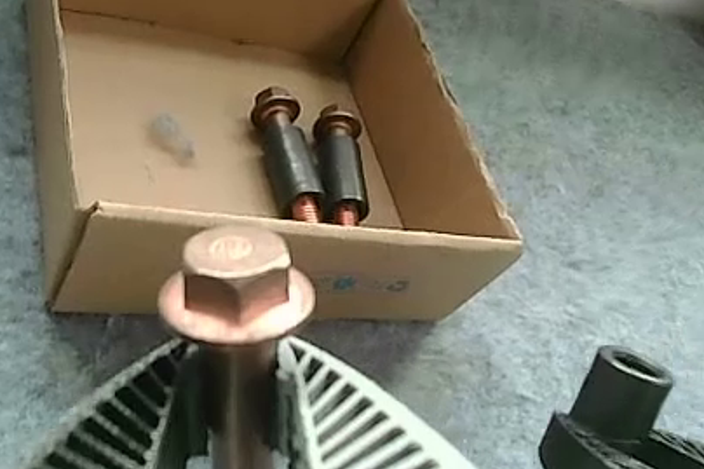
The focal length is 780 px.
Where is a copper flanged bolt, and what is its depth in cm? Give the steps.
Location: (290, 164)
Edges: (265, 163), (309, 150)
Apparent size = √((309 − 265)² + (163 − 150)²) = 46 px
Physical size ≈ 1.8 cm
Depth = focal length × physical size / apparent size = 780 × 1.8 / 46 = 30.5 cm
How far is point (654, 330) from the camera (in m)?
0.36
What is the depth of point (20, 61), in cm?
29.9
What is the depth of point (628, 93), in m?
0.49
